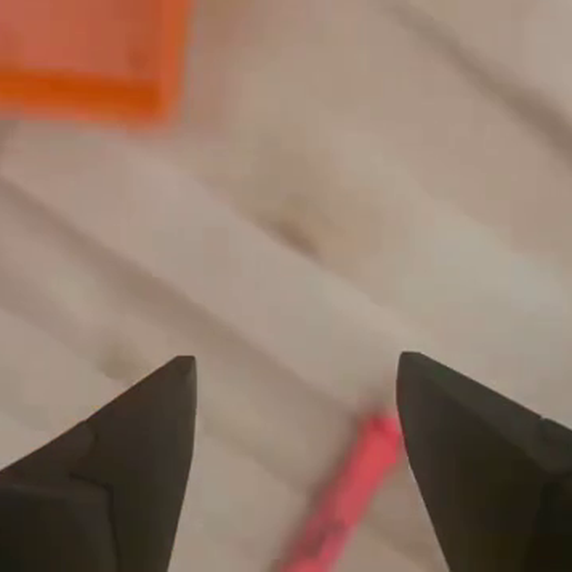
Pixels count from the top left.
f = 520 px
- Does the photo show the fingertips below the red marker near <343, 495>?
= no
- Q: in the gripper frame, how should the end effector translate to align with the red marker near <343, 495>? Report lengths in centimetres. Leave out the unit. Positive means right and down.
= [2.8, 10.8]
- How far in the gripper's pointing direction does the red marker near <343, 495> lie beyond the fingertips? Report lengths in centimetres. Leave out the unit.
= 8.2
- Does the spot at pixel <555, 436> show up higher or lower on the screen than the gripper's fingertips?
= lower
